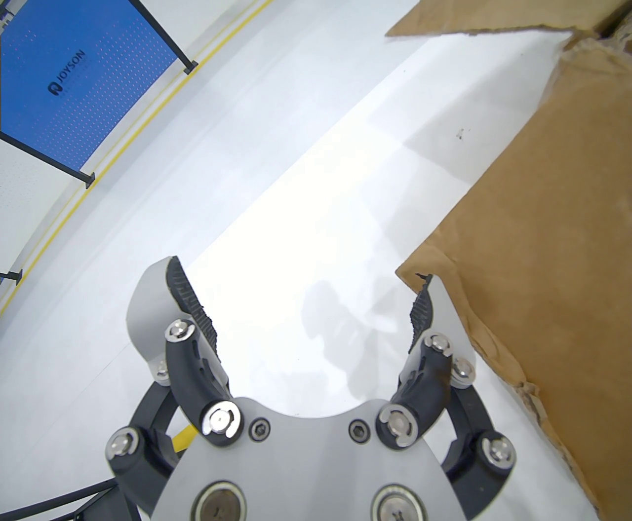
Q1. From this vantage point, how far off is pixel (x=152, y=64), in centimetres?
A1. approx. 181.8 centimetres

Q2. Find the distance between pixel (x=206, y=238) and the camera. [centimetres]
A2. approx. 134.8 centimetres

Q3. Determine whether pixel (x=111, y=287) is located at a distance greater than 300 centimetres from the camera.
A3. no

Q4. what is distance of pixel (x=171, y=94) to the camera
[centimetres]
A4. approx. 195.4 centimetres

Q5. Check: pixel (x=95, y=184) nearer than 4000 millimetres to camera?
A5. yes

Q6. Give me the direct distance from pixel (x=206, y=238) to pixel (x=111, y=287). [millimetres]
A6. approx. 824 millimetres

